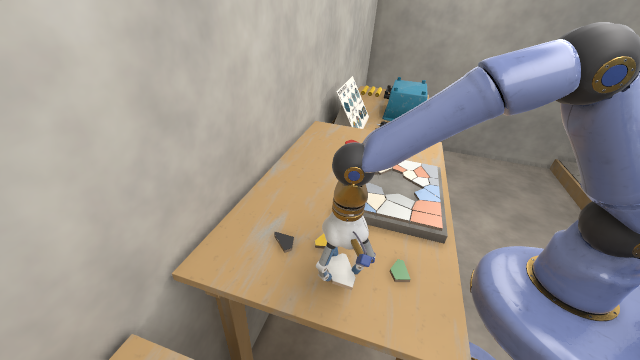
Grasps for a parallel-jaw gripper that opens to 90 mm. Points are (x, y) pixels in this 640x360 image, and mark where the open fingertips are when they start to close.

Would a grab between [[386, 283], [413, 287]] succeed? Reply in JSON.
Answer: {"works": false, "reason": "misses"}

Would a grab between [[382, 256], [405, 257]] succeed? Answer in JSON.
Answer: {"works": false, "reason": "misses"}

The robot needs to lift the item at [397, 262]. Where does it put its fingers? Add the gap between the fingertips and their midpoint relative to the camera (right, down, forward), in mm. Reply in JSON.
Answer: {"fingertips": [[386, 271], [412, 276]], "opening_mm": 60, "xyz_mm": [188, 225, 659]}

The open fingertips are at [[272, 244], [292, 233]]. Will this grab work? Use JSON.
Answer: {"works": true}

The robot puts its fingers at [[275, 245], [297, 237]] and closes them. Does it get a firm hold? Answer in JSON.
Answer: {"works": true}

